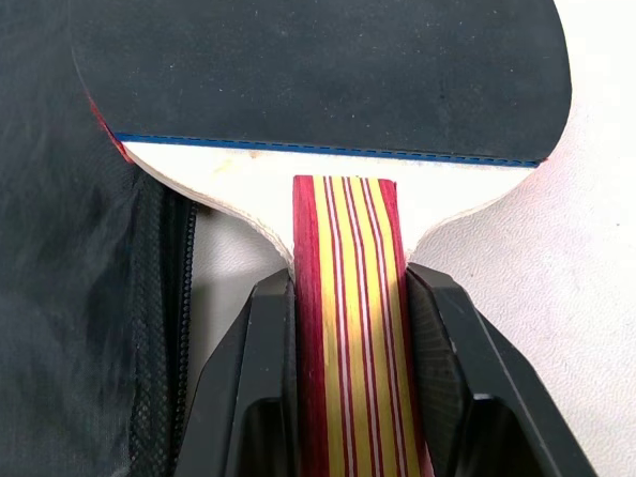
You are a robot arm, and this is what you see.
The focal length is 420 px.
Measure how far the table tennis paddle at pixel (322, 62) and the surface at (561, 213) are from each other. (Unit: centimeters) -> 9.2 cm
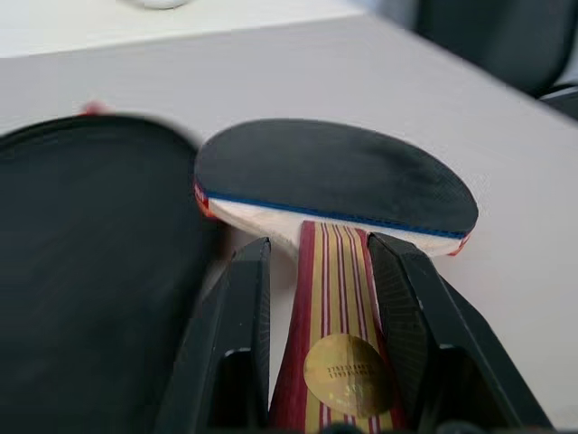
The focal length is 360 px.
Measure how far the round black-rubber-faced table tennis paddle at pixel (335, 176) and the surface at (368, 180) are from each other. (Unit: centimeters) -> 1.5 cm
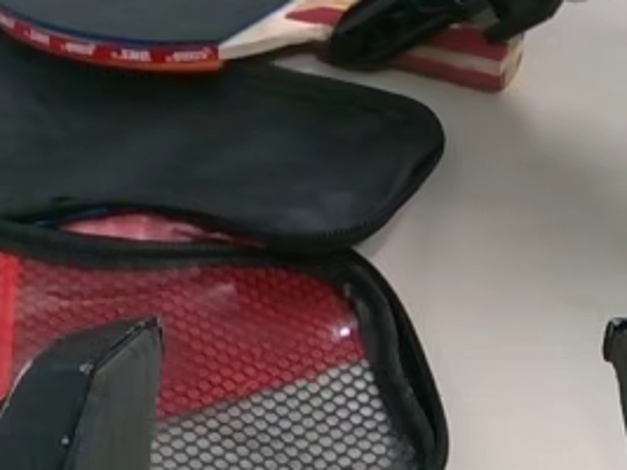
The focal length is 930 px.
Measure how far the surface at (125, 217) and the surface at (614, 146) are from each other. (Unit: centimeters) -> 17.7 cm
